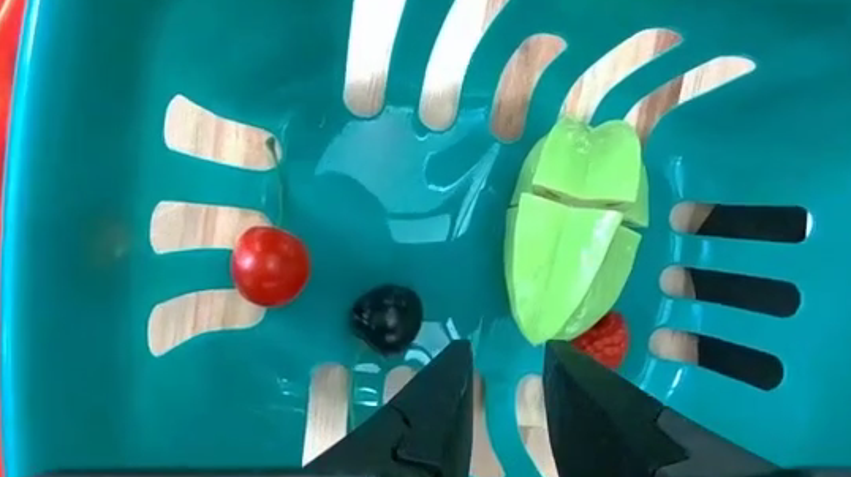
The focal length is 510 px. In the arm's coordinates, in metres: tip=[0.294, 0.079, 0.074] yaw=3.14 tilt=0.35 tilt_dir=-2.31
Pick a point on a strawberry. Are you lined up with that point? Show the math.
Strawberry: pixel (601, 343)
Where the gripper would land: (442, 308)
Gap right in the picture: about 0.057 m
Gap up in the picture: about -0.013 m
Picture right, in the arm's axes = (cos(yaw), sin(yaw)) = (cos(3.14), sin(3.14)) = (-1.000, 0.002)
Picture up, in the arm's axes = (-sin(yaw), cos(yaw)) = (-0.002, -1.000)
Move = gap right * picture right + gap up * picture up = 0.057 * (-1.000, 0.002) + (-0.013) * (-0.002, -1.000) = (-0.057, 0.013) m
New position = tip + move = (0.294, 0.079) + (-0.057, 0.013) = (0.237, 0.092) m
Length of the move = sqrt((-0.057)^2 + 0.013^2) = 0.058 m
Lined up (within 0.02 m)? 0.058 >= 0.02, so no
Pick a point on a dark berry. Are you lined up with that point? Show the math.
Dark berry: pixel (388, 313)
Where the gripper would land: (442, 308)
Gap right in the picture: about -0.022 m
Gap up in the picture: about 0.001 m
Picture right, in the arm's axes = (cos(yaw), sin(yaw)) = (cos(3.14), sin(3.14)) = (-1.000, 0.002)
Picture up, in the arm's axes = (-sin(yaw), cos(yaw)) = (-0.002, -1.000)
Move = gap right * picture right + gap up * picture up = -0.022 * (-1.000, 0.002) + 0.001 * (-0.002, -1.000) = (0.022, -0.001) m
New position = tip + move = (0.294, 0.079) + (0.022, -0.001) = (0.316, 0.078) m
Length of the move = sqrt(0.022^2 + (-0.001)^2) = 0.022 m
Lined up (within 0.02 m)? 0.022 >= 0.02, so no
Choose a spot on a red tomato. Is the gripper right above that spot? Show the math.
Red tomato: pixel (271, 255)
Where the gripper would land: (442, 308)
Gap right in the picture: about -0.058 m
Gap up in the picture: about 0.022 m
Picture right, in the arm's axes = (cos(yaw), sin(yaw)) = (cos(3.14), sin(3.14)) = (-1.000, 0.002)
Picture up, in the arm's axes = (-sin(yaw), cos(yaw)) = (-0.002, -1.000)
Move = gap right * picture right + gap up * picture up = -0.058 * (-1.000, 0.002) + 0.022 * (-0.002, -1.000) = (0.058, -0.022) m
New position = tip + move = (0.294, 0.079) + (0.058, -0.022) = (0.352, 0.057) m
Length of the move = sqrt(0.058^2 + (-0.022)^2) = 0.062 m
Lined up (within 0.02 m)? 0.062 >= 0.02, so no
